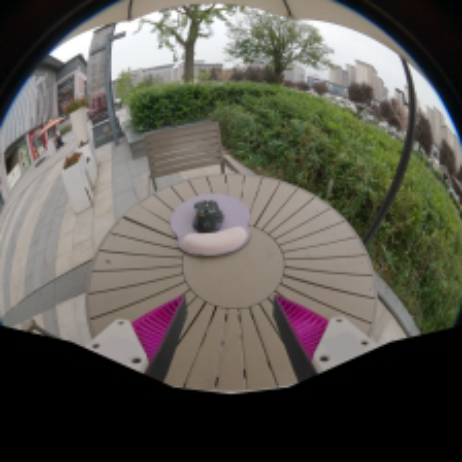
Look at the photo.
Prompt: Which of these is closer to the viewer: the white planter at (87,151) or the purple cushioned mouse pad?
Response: purple cushioned mouse pad

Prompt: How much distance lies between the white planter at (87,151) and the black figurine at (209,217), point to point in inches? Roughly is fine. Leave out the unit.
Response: 121

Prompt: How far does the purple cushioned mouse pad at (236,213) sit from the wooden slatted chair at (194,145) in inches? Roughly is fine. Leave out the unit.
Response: 28

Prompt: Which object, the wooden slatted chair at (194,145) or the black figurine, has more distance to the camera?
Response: wooden slatted chair

